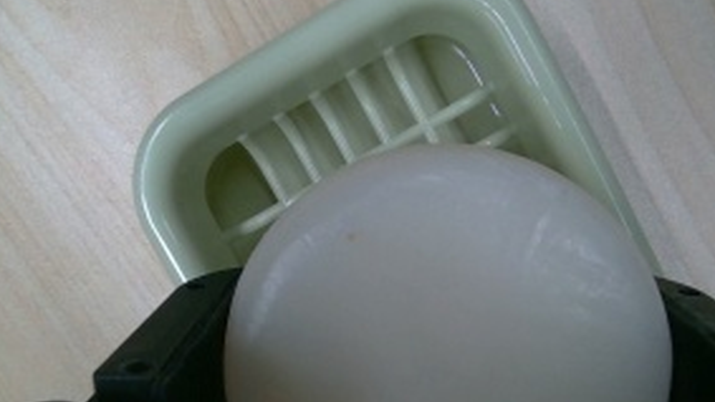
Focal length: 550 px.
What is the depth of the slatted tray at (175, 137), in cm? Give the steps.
Physical span: about 7.9 cm
Edges: (150, 127), (577, 110)
Apparent span = sqrt((577 - 150)^2 + (127 - 110)^2) = 427 px
Distance = focal length * physical span / apparent span = 550 * 7.9 / 427 = 10.2 cm
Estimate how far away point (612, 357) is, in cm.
7.3
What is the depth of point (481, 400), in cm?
7.3
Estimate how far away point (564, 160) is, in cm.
9.9
